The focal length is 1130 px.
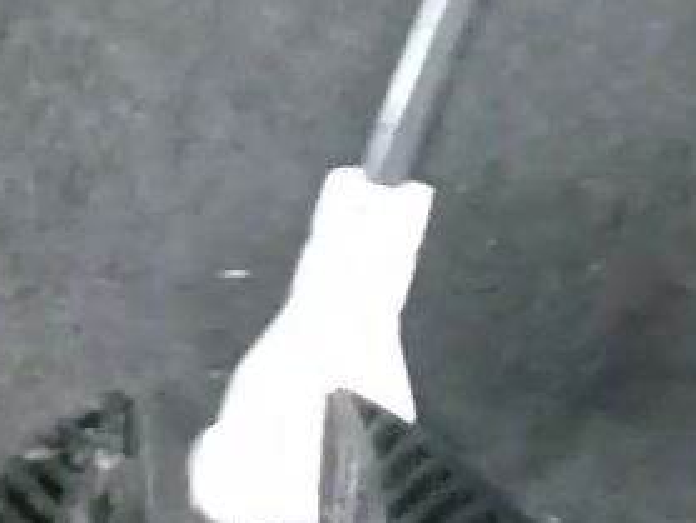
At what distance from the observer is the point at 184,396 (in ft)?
0.380

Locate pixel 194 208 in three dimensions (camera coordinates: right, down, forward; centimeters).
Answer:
(-1.4, -0.5, 10.6)

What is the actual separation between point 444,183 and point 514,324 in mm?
17

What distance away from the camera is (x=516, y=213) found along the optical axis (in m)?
0.108

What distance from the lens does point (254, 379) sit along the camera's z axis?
0.378 ft

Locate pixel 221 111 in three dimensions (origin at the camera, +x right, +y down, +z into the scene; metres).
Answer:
(-0.011, -0.013, 0.101)

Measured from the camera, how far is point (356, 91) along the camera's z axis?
10.1 cm

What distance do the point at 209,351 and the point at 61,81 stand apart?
3.1 cm

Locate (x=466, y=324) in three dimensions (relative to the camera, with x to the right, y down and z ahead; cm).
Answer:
(1.2, 0.6, 11.3)

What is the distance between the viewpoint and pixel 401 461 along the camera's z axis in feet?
0.359

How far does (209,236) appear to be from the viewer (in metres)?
0.107

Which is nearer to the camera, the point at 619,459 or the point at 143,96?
the point at 143,96

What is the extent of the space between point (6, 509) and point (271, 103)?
44mm

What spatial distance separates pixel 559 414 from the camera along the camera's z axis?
0.120m

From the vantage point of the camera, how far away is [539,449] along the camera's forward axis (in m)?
0.122

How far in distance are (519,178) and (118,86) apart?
0.122ft

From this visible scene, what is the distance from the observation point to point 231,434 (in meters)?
0.118
